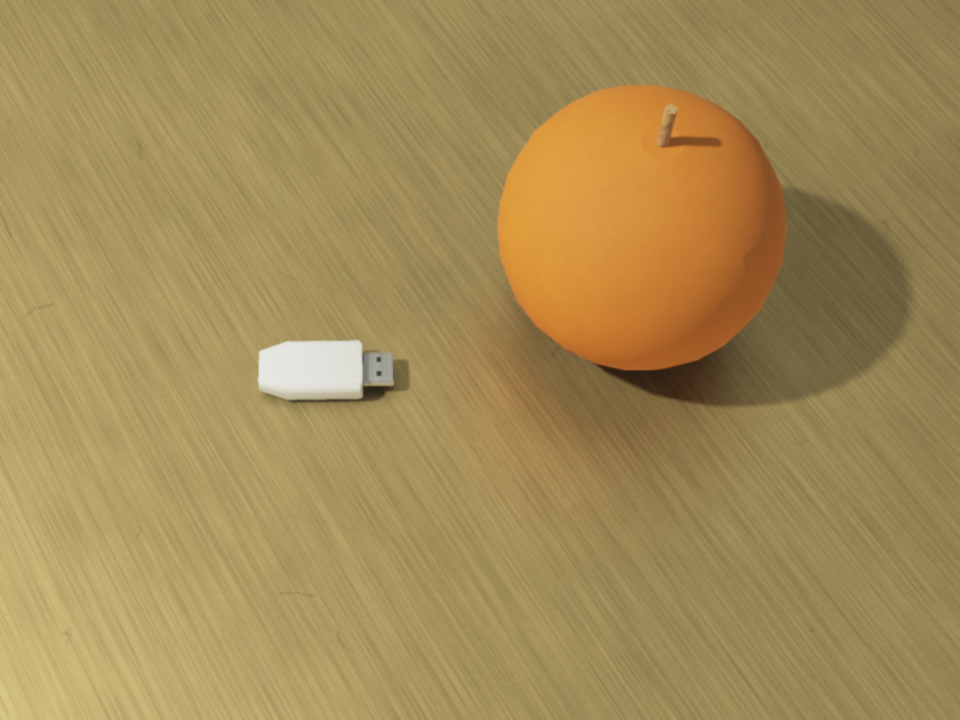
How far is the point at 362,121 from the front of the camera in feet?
1.208

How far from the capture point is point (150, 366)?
0.327 metres

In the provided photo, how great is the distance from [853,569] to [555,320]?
0.272 ft

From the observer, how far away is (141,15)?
0.383m

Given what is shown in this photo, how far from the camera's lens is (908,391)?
33.6 cm

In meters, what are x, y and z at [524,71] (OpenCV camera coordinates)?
(0.012, -0.075, 0.380)

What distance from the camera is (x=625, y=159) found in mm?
294

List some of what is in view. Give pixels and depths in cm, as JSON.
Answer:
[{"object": "plug", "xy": [322, 370], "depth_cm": 32.2}]

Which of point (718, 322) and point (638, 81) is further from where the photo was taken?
point (638, 81)

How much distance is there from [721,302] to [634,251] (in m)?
0.022

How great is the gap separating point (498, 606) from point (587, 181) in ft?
0.292

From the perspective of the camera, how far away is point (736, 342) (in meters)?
0.340

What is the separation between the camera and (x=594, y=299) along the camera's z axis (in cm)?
29.6

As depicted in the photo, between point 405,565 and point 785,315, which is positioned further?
point 785,315

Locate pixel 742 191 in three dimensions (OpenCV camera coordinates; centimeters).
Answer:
(5.3, -3.4, 29.6)

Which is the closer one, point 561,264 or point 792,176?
point 561,264

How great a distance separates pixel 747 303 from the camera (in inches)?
11.95
